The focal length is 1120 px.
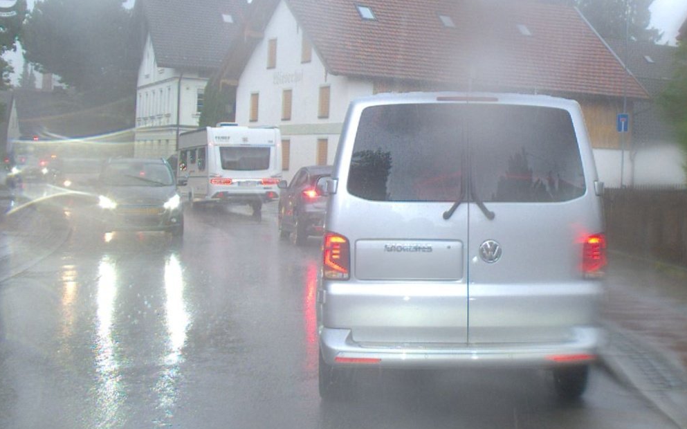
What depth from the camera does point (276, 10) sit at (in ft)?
166

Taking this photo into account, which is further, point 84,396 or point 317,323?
point 84,396

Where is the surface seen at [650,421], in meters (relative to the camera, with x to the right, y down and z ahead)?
(1.82, 1.18, 6.54)

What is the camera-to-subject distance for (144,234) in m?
24.2

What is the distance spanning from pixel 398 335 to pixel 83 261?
13622 millimetres

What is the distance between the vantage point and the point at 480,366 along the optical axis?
6532 millimetres

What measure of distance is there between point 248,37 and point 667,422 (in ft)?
154

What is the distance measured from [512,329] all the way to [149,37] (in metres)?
73.5

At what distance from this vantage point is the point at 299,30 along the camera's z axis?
48.4 meters

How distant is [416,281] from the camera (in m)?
6.62

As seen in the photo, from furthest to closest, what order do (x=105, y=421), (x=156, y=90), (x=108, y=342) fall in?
(x=156, y=90)
(x=108, y=342)
(x=105, y=421)

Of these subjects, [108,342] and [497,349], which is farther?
[108,342]

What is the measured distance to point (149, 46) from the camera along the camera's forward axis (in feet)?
255

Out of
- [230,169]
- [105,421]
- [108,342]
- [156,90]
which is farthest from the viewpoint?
[156,90]

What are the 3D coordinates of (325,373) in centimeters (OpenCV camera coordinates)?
(-10, 88, 655)

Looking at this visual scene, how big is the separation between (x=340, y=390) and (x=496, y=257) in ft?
3.81

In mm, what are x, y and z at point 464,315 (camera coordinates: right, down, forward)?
(713, 571, 6569)

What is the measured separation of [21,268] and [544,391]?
12862mm

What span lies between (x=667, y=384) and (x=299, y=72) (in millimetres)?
42539

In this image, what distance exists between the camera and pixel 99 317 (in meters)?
11.7

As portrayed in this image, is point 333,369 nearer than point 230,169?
Yes

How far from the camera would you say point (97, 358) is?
9.07 meters

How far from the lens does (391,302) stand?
6643 millimetres
